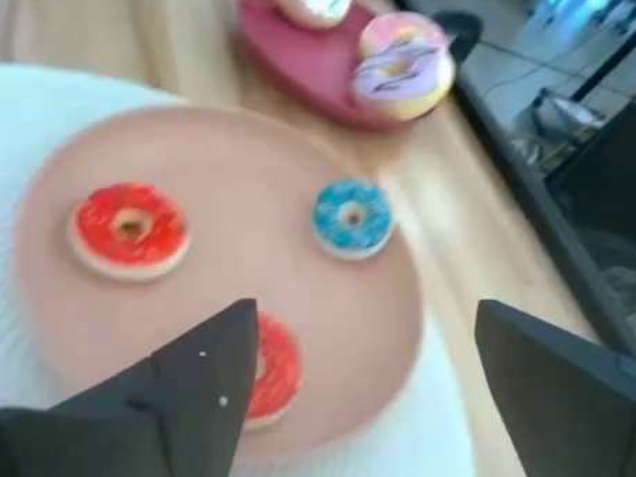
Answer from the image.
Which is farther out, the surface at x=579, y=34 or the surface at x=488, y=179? the surface at x=579, y=34
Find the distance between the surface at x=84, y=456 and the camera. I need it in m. 0.04 meters
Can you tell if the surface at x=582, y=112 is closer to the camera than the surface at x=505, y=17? yes
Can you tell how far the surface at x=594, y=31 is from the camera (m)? 3.46 meters
